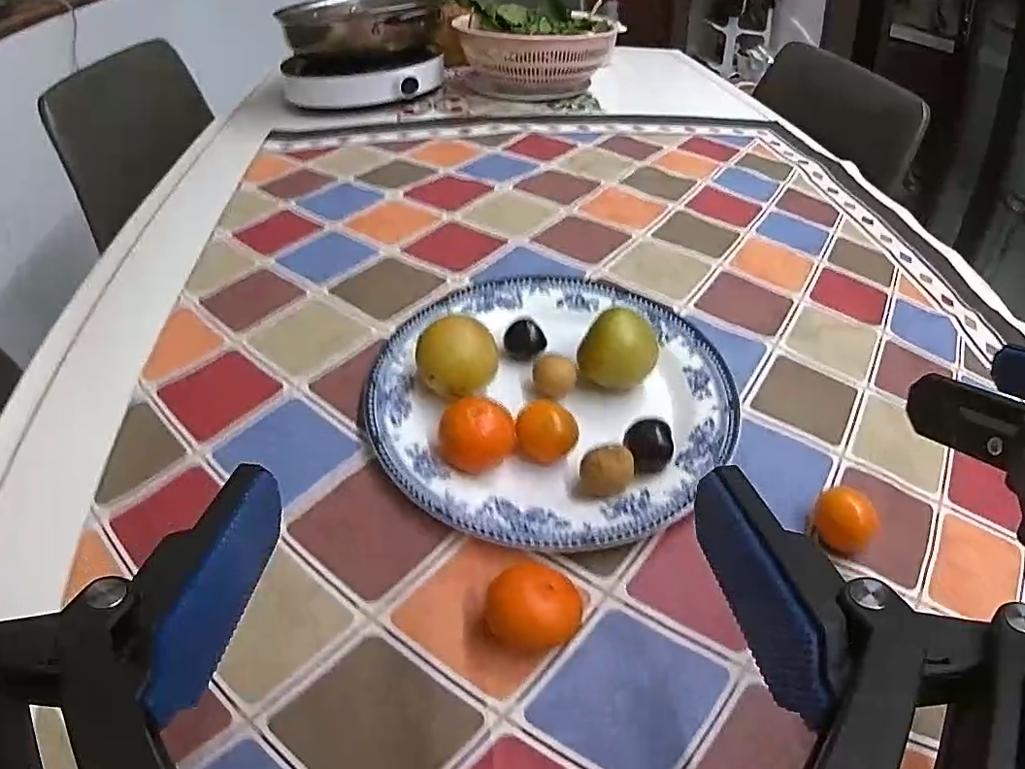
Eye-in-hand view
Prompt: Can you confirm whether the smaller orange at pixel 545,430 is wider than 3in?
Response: no

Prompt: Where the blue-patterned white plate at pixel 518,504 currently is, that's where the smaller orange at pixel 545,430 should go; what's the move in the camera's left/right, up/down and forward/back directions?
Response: 0.6in left, 1.3in down, 0.7in back

